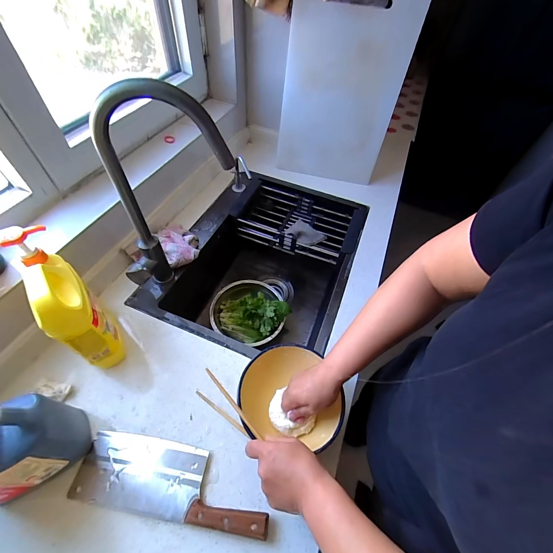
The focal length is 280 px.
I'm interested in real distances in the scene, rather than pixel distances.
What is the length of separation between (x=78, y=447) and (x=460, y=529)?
497mm

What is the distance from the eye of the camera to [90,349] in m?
0.455

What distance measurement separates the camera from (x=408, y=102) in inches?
46.61

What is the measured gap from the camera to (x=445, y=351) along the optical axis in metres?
0.247

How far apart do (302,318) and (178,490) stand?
1.775 feet

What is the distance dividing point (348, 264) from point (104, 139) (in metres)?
0.568

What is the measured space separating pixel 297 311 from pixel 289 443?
53.2 centimetres

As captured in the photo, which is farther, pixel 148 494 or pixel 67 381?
pixel 67 381

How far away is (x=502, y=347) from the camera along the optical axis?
0.661 ft

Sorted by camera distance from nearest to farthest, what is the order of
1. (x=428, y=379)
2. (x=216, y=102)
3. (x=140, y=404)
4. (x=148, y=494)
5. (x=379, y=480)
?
(x=428, y=379) < (x=379, y=480) < (x=148, y=494) < (x=140, y=404) < (x=216, y=102)

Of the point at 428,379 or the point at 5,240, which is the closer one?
the point at 428,379

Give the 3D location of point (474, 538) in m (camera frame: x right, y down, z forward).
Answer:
(0.127, 0.169, 0.178)

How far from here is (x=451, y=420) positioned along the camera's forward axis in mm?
215

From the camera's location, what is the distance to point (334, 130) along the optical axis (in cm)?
91.3

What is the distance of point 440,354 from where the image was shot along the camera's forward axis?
0.252 m

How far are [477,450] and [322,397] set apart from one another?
0.235 meters

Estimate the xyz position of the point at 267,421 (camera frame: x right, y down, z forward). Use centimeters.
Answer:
(-1.6, 24.8, 47.1)

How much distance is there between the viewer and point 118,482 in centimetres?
41.7

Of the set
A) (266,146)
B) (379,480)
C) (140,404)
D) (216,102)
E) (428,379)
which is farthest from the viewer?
(266,146)

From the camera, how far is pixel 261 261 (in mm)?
1149

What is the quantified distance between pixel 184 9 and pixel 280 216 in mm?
591

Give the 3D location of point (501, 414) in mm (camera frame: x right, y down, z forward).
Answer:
(152, 93, 186)

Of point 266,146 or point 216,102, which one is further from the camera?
point 266,146
